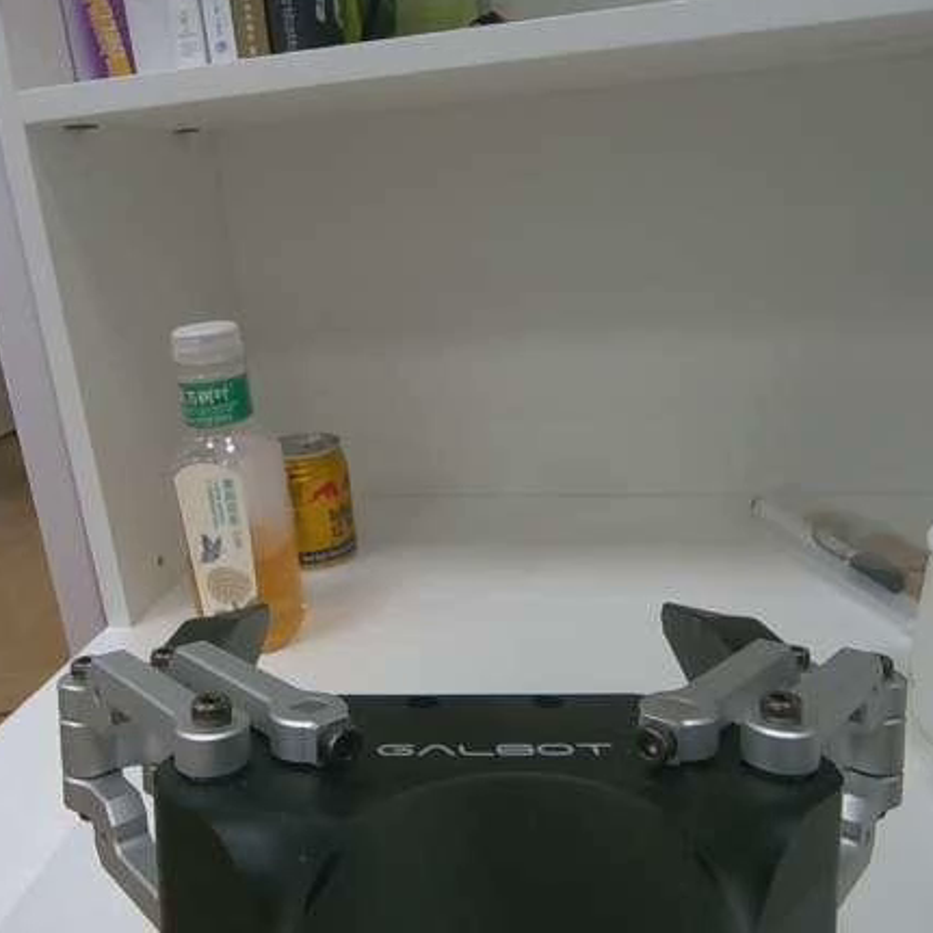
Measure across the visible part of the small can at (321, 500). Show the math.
Actual size: about 9.6 cm
Opposite edges: (311, 433), (331, 562)
Apparent size = sqrt((331 - 311)^2 + (562 - 433)^2) = 131 px
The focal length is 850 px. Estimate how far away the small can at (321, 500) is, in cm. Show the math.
Distance = focal length * actual size / apparent size = 850 * 9.6 / 131 = 62.3 cm
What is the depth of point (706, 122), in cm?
61.9
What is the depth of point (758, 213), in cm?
63.0
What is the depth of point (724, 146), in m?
0.621
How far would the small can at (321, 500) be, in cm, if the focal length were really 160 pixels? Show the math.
Distance = focal length * actual size / apparent size = 160 * 9.6 / 131 = 11.7 cm
